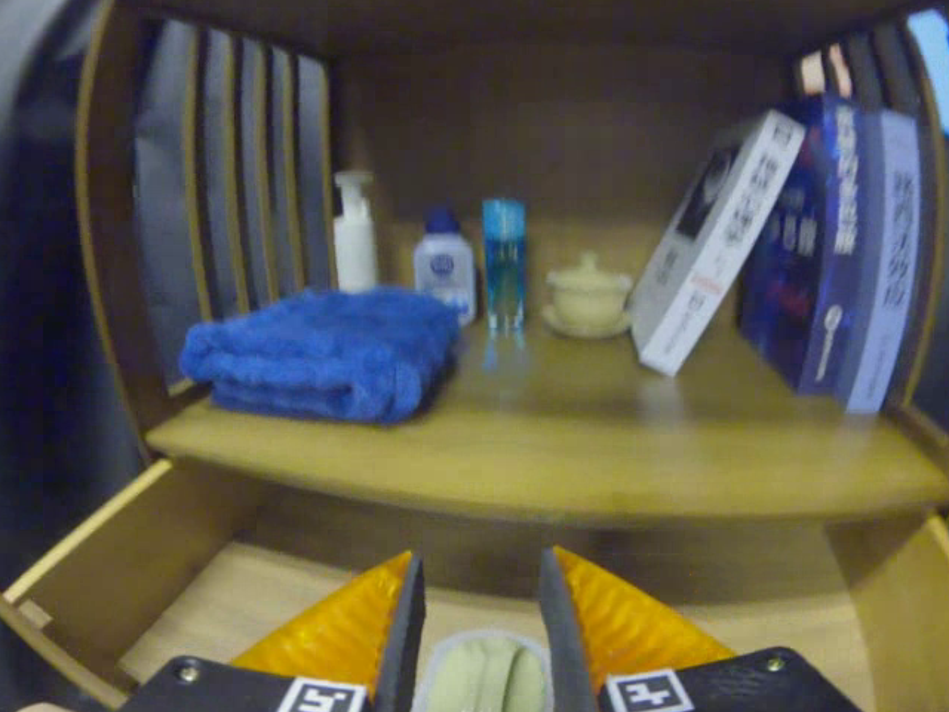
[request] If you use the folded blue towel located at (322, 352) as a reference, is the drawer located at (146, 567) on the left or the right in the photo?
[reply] left
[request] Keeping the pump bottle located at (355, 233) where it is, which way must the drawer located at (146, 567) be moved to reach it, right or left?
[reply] right
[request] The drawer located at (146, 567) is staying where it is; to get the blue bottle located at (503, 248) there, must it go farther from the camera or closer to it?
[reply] closer
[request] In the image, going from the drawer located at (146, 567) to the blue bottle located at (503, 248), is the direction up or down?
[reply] up
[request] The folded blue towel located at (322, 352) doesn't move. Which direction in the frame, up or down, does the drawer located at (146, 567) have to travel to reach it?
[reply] up
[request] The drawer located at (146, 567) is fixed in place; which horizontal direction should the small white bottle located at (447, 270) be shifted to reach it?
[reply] left
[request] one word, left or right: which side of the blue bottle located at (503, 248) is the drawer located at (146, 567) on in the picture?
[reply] left
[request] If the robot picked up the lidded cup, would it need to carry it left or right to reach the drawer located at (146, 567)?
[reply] left
